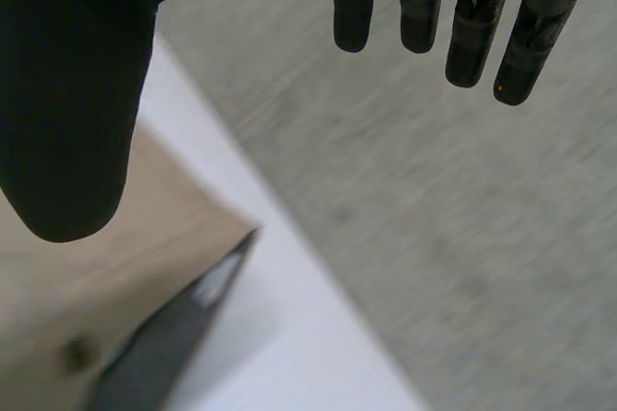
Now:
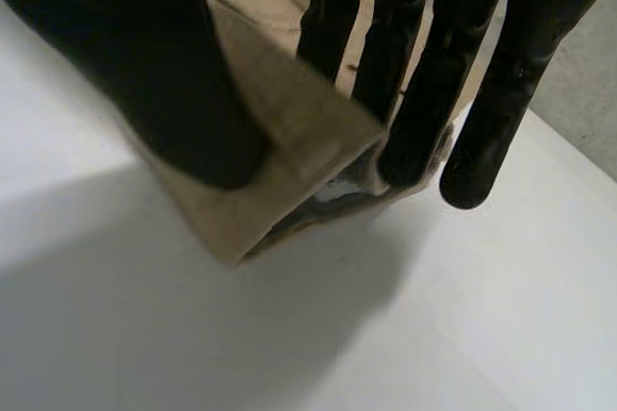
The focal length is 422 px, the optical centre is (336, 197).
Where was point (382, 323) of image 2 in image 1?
out of view
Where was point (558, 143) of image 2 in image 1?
[367, 345]
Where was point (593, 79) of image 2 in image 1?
[405, 290]
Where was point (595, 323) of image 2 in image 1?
out of view
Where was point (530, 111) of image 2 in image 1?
[347, 305]
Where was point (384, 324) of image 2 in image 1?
out of view
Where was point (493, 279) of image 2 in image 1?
out of view
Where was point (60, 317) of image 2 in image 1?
out of view
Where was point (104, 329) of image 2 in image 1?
out of view
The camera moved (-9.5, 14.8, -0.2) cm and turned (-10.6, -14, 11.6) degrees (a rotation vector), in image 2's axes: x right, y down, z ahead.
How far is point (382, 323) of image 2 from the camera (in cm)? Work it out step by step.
Same point in image 1: out of view, so can't triangulate
Depth ≈ 29.9 cm
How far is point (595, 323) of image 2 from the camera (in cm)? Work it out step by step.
Same point in image 1: out of view, so can't triangulate
Depth ≈ 40.4 cm
